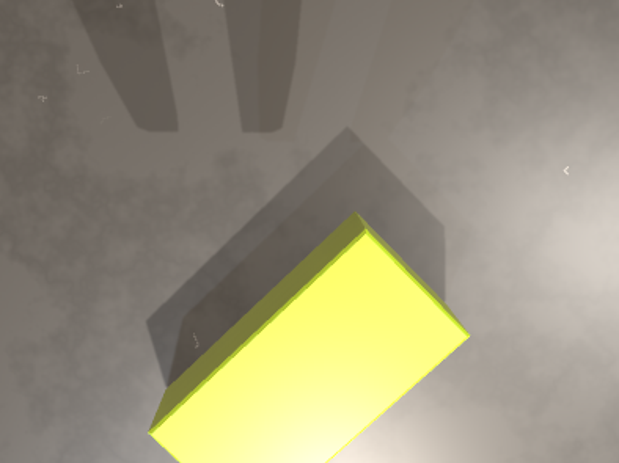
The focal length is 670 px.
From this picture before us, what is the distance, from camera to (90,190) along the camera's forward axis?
0.186 m

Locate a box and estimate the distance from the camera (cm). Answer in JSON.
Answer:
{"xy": [305, 371], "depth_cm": 17.0}

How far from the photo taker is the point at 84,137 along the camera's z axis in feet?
0.599

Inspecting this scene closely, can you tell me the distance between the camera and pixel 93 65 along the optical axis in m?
0.179

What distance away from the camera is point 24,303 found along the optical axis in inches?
7.55

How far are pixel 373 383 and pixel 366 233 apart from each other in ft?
0.126

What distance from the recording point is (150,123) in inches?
7.19

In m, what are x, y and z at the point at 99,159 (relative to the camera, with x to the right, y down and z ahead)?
(-0.059, -0.020, 0.184)

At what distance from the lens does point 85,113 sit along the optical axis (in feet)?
0.595

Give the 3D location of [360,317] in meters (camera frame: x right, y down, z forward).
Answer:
(0.012, 0.021, 0.167)

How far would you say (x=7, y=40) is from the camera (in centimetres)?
17.7

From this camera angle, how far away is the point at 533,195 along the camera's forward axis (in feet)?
0.625
